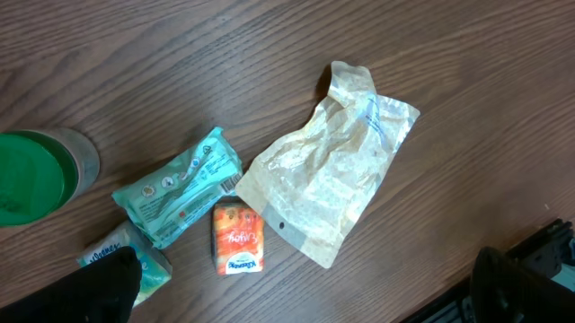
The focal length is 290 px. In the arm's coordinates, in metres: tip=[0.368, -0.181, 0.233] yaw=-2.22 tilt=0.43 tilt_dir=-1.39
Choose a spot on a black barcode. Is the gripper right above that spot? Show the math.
Black barcode: pixel (228, 185)
Where the gripper would land: (225, 165)
Error right in the picture ≈ 0.002 m
Error up in the picture ≈ -0.021 m
Picture right, in the arm's axes = (cos(yaw), sin(yaw)) = (cos(-2.22), sin(-2.22)) = (-0.605, -0.797)
Picture up, in the arm's axes = (-sin(yaw), cos(yaw)) = (0.797, -0.605)
Move = error right × picture right + error up × picture up = 0.002 × (-0.605, -0.797) + (-0.021) × (0.797, -0.605) = (-0.018, 0.011) m
New position = tip + move = (0.368, -0.181) + (-0.018, 0.011) = (0.350, -0.170) m
Length of the move = √((-0.018)² + 0.011²) = 0.021 m
Lined up (within 0.02 m)? 0.021 ≥ 0.02, so no
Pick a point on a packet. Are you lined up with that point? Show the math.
Packet: pixel (172, 196)
Where the gripper would land: (225, 165)
Error right in the picture ≈ -0.052 m
Error up in the picture ≈ -0.029 m
Picture right, in the arm's axes = (cos(yaw), sin(yaw)) = (cos(-2.22), sin(-2.22)) = (-0.605, -0.797)
Picture up, in the arm's axes = (-sin(yaw), cos(yaw)) = (0.797, -0.605)
Move = error right × picture right + error up × picture up = -0.052 × (-0.605, -0.797) + (-0.029) × (0.797, -0.605) = (0.008, 0.059) m
New position = tip + move = (0.368, -0.181) + (0.008, 0.059) = (0.376, -0.122) m
Length of the move = √(0.008² + 0.059²) = 0.060 m
Lined up (within 0.02 m)? 0.060 ≥ 0.02, so no
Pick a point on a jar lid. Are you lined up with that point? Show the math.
Jar lid: pixel (32, 183)
Where the gripper would land: (225, 165)
Error right in the picture ≈ -0.138 m
Error up in the picture ≈ 0.001 m
Picture right, in the arm's axes = (cos(yaw), sin(yaw)) = (cos(-2.22), sin(-2.22)) = (-0.605, -0.797)
Picture up, in the arm's axes = (-sin(yaw), cos(yaw)) = (0.797, -0.605)
Move = error right × picture right + error up × picture up = -0.138 × (-0.605, -0.797) + 0.001 × (0.797, -0.605) = (0.084, 0.109) m
New position = tip + move = (0.368, -0.181) + (0.084, 0.109) = (0.452, -0.072) m
Length of the move = √(0.084² + 0.109²) = 0.138 m
Lined up (within 0.02 m)? 0.138 ≥ 0.02, so no
